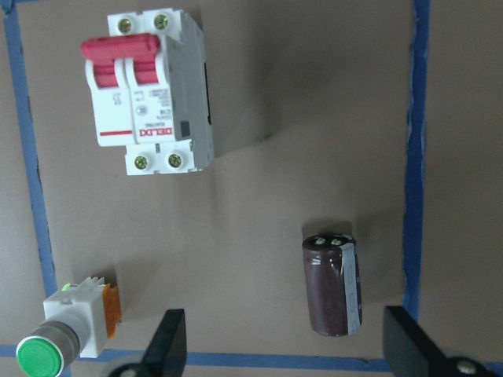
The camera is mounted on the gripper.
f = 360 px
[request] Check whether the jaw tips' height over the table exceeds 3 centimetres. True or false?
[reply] True
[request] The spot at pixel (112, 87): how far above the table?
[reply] Approx. 7 centimetres
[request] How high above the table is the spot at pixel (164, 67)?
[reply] Approx. 7 centimetres
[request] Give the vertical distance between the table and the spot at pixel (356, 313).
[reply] Approx. 2 centimetres
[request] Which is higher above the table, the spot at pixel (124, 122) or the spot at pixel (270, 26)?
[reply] The spot at pixel (124, 122)
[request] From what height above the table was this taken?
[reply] Approx. 21 centimetres
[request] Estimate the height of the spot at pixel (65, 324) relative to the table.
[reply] Approx. 4 centimetres
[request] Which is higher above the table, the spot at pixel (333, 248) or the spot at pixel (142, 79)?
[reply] The spot at pixel (142, 79)
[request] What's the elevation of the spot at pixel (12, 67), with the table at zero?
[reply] Approx. 0 centimetres
